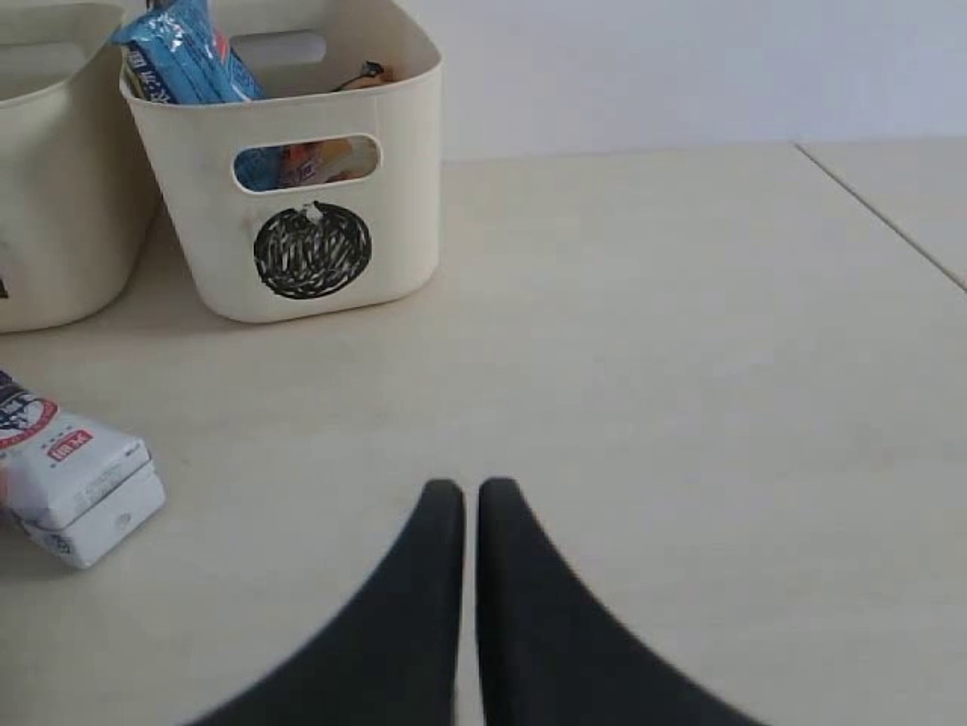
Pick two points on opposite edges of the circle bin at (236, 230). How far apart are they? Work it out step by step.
Real size ≈ 15.7 cm
Opposite edges: (151, 161), (438, 161)
Apparent size = 438 - 151 = 287 px
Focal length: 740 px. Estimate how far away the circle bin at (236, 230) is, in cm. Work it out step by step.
Depth = focal length · real size / apparent size = 740 · 15.7 / 287 = 40.5 cm
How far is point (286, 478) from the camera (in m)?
0.36
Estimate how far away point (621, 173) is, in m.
0.64
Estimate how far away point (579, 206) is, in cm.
59.2
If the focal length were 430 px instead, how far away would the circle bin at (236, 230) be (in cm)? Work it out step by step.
Depth = focal length · real size / apparent size = 430 · 15.7 / 287 = 23.5 cm
